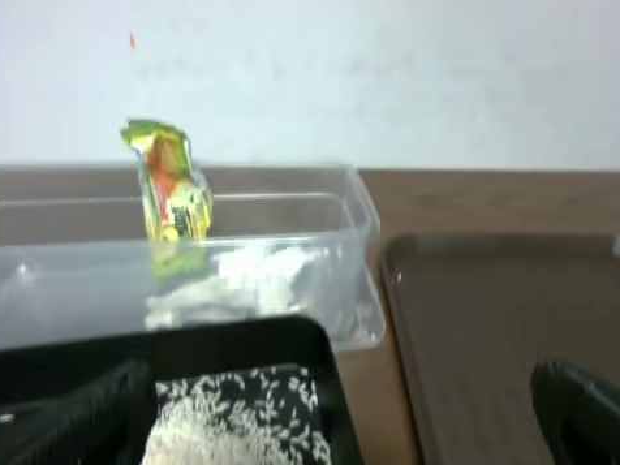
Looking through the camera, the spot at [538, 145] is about 60.1 centimeters away.
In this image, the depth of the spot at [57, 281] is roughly 27.1 centimeters.
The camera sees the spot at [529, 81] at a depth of 55.4 centimeters.
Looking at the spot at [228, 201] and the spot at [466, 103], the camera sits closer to the spot at [228, 201].
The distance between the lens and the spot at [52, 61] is 54.0 centimeters.
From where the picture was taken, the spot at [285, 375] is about 30.1 centimeters away.
